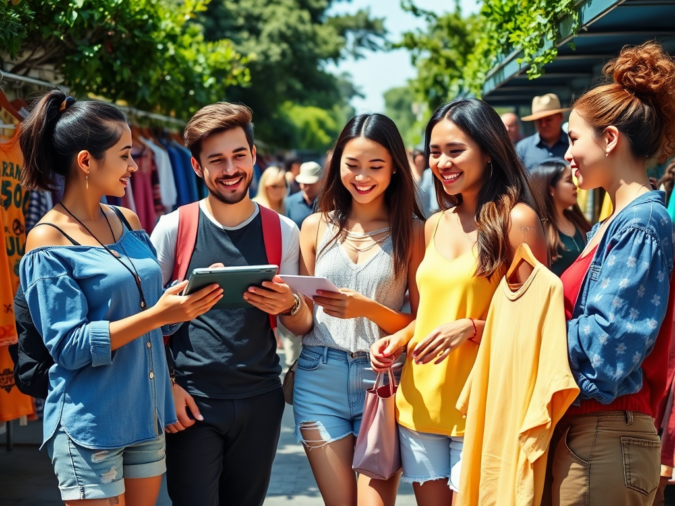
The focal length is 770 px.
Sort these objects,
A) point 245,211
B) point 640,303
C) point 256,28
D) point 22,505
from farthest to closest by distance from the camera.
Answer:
point 256,28
point 22,505
point 245,211
point 640,303

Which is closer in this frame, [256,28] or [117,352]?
[117,352]

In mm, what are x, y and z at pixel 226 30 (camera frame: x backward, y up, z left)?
(-23672, 6874, 3432)

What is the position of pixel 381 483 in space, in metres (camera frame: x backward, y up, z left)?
(-3.04, -0.92, -0.17)

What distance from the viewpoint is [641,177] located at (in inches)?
96.5

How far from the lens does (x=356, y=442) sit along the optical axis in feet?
10.1

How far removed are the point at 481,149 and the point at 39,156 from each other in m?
1.67

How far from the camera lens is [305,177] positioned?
8.39m

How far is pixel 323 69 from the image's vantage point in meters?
26.4

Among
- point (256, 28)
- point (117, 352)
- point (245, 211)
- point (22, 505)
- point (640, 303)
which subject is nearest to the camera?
point (640, 303)

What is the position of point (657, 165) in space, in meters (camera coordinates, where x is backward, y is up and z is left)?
(-2.66, 0.31, -1.11)

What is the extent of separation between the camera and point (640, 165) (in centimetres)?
246

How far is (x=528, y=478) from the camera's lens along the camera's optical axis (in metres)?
2.36

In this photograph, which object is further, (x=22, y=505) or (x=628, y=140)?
(x=22, y=505)

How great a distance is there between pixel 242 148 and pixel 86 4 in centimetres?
267

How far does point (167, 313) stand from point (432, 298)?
3.25ft

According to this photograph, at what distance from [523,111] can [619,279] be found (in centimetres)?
954

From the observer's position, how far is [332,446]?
3094mm

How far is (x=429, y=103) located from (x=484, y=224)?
38.5ft

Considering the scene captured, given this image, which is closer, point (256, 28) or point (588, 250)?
point (588, 250)

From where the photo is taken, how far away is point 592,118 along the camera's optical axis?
8.07 ft

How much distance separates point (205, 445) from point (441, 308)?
115 centimetres

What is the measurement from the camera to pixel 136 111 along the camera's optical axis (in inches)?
285
